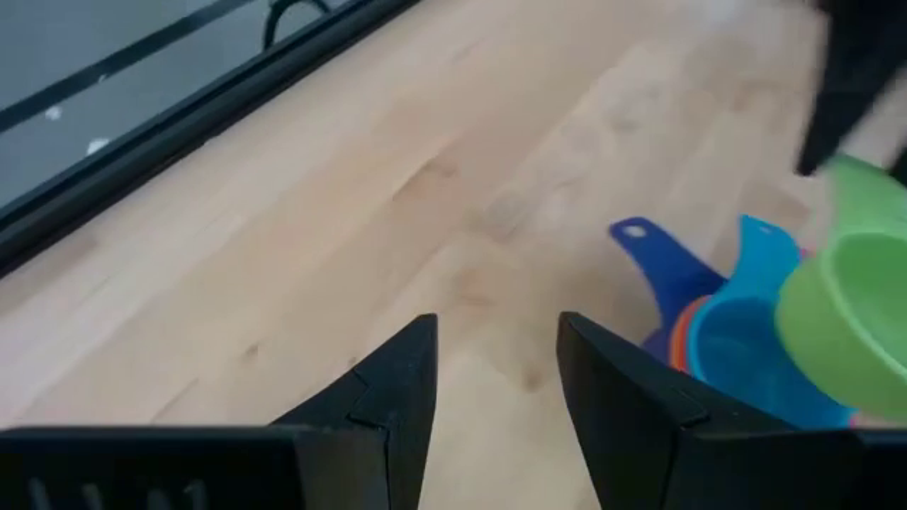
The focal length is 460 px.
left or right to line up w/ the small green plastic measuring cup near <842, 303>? Going by the photo, right.
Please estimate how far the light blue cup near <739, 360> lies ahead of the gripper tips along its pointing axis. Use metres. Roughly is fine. Roughly 0.10 m ahead of the tips.
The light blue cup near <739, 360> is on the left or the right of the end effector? I'm going with right.
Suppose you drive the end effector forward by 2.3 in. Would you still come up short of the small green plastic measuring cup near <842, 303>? no
